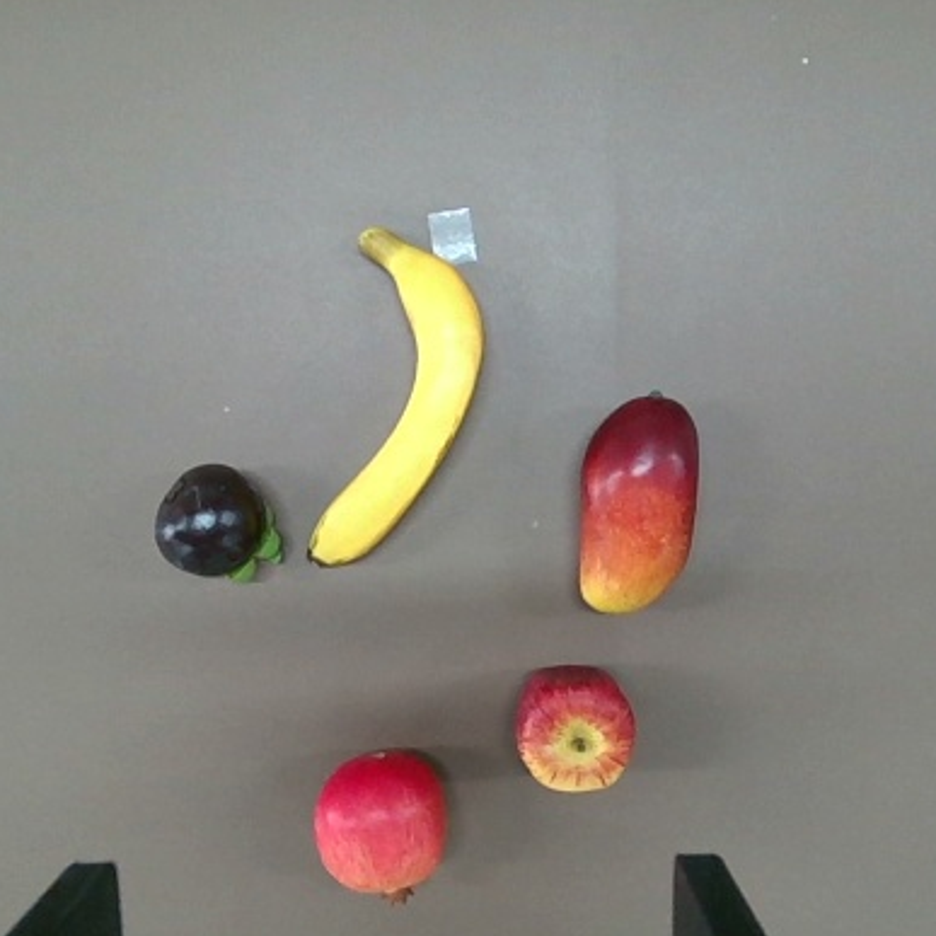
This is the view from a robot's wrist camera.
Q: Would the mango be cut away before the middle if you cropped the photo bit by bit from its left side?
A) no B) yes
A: A
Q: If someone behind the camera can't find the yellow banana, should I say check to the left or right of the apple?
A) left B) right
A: A
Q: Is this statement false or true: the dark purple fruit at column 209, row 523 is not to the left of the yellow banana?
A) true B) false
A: B
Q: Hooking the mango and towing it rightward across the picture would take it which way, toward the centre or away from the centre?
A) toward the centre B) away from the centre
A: B
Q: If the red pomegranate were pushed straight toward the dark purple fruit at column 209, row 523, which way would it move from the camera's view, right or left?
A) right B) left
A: B
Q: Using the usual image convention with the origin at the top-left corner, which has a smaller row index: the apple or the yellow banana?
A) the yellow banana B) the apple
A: A
